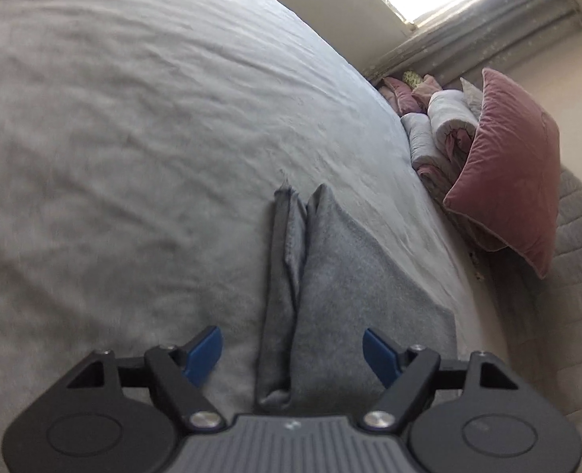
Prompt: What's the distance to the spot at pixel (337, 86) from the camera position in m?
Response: 0.651

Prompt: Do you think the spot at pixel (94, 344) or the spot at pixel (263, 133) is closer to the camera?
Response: spot at pixel (94, 344)

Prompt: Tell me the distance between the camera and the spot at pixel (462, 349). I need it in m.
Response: 0.420

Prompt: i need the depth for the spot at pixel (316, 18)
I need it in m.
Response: 1.655

